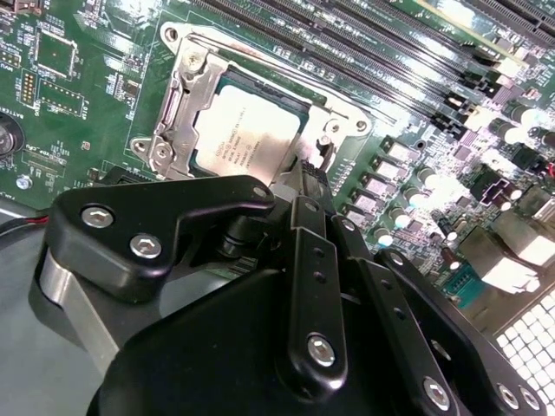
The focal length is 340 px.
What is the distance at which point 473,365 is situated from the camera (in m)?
0.087

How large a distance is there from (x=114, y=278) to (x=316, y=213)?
0.072 m

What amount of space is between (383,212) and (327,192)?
57 mm

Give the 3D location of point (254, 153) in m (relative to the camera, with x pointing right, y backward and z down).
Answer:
(-0.011, -0.164, -0.025)

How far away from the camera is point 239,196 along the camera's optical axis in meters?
0.107

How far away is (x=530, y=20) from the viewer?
0.139 meters

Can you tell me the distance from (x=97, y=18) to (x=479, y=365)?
18.3cm

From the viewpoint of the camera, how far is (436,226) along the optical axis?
0.633 feet

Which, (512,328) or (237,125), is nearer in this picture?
(237,125)

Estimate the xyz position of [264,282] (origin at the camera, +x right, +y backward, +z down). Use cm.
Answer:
(-0.3, -8.4, 1.9)

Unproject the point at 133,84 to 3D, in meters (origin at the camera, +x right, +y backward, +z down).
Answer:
(-0.066, -0.156, -0.056)

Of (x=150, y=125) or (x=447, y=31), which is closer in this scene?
(x=447, y=31)

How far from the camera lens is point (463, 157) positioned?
0.560 feet

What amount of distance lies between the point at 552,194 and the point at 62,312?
0.682 ft

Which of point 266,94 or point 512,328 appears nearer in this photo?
point 266,94

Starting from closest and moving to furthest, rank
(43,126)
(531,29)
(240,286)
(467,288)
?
(240,286)
(531,29)
(43,126)
(467,288)

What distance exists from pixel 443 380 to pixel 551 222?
0.148 metres

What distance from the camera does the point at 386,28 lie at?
141mm

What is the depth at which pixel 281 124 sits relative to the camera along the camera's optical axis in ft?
0.513

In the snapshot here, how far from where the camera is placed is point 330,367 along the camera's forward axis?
0.204 feet

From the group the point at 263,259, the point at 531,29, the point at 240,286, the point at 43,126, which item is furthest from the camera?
the point at 43,126

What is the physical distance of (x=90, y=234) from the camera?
6.9 cm

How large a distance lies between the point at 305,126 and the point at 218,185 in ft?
0.213
